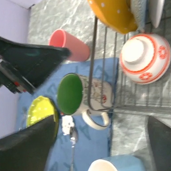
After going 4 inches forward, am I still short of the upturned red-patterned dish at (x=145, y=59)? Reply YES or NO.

YES

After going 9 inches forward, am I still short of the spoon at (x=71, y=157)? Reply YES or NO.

NO

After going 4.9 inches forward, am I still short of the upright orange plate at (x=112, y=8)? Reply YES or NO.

YES

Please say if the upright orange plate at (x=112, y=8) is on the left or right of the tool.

right

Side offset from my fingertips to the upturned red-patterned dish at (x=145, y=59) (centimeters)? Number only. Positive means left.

-7.8

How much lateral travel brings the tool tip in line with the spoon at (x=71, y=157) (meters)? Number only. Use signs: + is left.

0.105

